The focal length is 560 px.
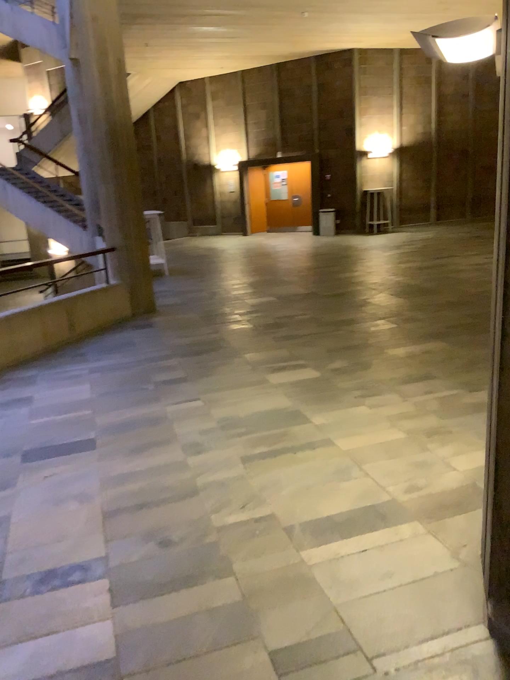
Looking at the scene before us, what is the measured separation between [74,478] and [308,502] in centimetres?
137

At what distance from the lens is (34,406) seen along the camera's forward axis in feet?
14.5

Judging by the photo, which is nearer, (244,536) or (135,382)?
(244,536)

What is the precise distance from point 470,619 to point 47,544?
1855mm

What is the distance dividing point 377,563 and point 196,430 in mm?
1710

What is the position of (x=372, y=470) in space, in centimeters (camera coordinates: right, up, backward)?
(65, -76, -313)

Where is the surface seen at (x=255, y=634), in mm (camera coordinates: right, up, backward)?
(4, -1093, -2041)

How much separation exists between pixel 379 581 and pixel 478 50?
2.55 meters

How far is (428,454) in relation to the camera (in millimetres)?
3254

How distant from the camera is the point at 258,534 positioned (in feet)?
8.63

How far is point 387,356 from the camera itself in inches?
196

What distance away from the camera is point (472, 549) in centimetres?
241

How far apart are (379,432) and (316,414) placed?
0.51 metres

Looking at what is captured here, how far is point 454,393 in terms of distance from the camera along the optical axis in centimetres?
412

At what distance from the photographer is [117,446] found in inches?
143

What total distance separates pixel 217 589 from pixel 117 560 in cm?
51

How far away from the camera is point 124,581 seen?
2361 millimetres

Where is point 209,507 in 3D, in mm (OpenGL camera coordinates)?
(-224, -890, -2873)

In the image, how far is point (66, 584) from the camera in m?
2.38
